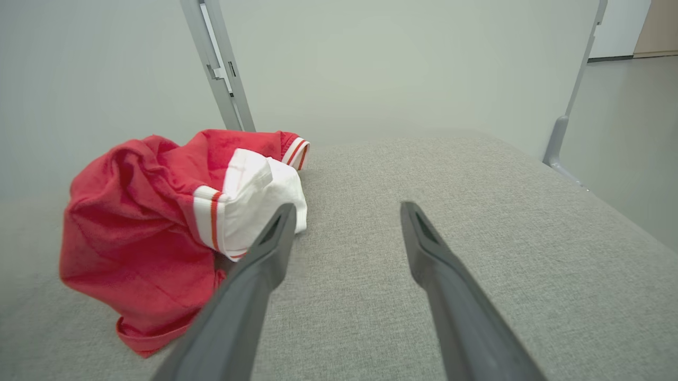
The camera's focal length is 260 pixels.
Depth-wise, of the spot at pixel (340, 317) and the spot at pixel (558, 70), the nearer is the spot at pixel (340, 317).
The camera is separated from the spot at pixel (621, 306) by 18.1cm.
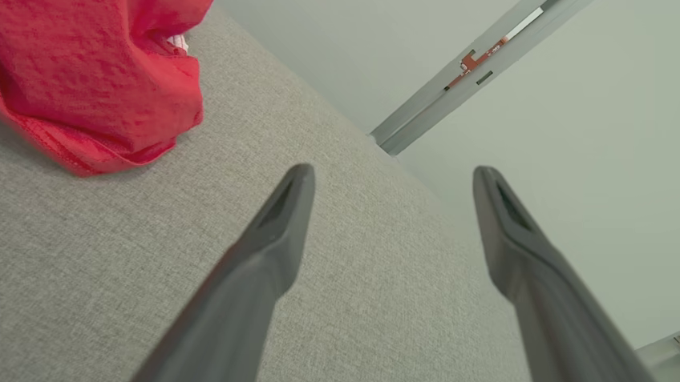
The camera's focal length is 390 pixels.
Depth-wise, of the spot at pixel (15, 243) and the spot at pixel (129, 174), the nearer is the spot at pixel (15, 243).
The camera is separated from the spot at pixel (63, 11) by 16.5cm.
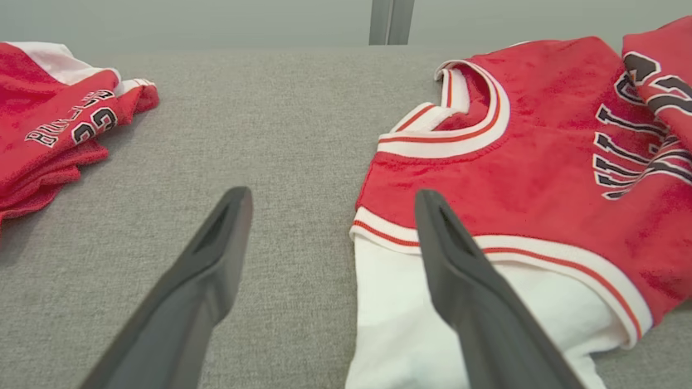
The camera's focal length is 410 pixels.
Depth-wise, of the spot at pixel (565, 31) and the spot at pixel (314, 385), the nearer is the spot at pixel (314, 385).
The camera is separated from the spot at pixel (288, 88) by 34.5cm.
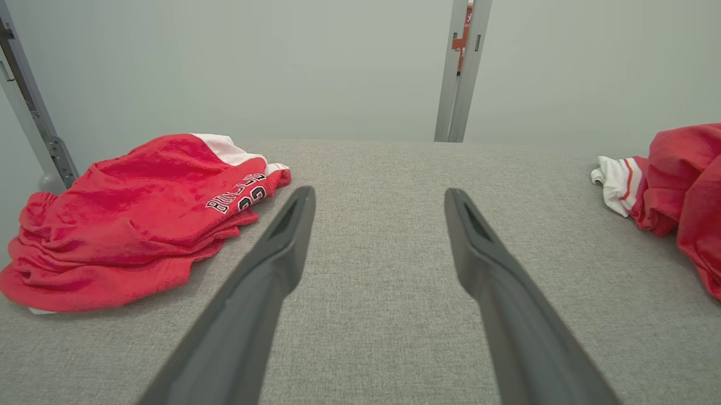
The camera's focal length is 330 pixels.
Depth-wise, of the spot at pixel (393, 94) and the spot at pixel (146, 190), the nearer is the spot at pixel (146, 190).
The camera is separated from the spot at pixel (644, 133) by 79.7cm.
